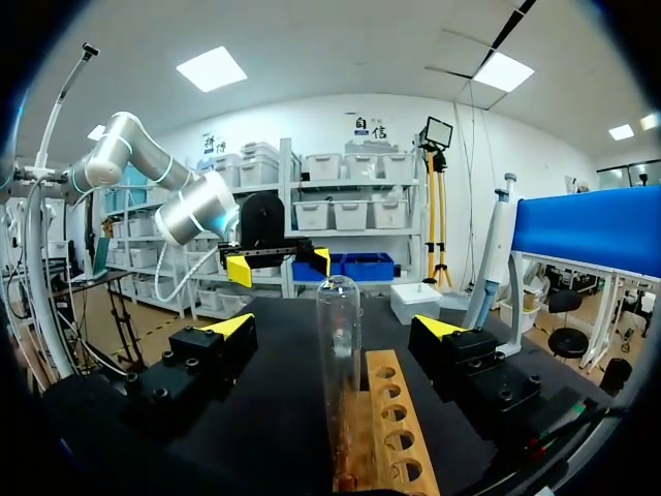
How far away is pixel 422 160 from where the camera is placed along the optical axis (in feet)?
5.618

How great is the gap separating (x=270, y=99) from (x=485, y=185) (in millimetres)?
2920

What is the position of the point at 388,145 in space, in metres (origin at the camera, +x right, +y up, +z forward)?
(0.604, 1.082, 2.229)

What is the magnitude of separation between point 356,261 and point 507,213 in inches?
73.97

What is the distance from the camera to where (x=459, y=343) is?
64mm

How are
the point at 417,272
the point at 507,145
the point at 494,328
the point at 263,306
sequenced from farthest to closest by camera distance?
the point at 507,145
the point at 417,272
the point at 263,306
the point at 494,328

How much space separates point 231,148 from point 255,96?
28.70 inches

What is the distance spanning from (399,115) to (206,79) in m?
2.244

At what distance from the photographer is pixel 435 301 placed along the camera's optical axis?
46.6 cm

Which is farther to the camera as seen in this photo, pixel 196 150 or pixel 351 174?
pixel 196 150

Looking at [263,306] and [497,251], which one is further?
[263,306]

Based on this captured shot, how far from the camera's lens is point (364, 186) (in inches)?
75.51

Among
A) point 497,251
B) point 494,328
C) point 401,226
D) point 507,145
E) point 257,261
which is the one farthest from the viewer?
point 507,145

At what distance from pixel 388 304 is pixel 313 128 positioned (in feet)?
7.474

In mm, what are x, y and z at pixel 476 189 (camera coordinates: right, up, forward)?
(1720, 631, 2190)

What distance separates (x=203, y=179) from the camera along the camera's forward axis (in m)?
0.393

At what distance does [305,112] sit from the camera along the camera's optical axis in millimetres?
2278

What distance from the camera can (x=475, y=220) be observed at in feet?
7.259

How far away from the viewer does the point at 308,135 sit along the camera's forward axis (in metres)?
2.292

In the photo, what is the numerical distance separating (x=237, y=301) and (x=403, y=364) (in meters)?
1.903

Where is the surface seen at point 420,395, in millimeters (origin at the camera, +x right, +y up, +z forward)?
(120, -215, 231)

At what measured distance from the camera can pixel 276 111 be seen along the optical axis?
230.2cm

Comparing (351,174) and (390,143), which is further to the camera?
(390,143)
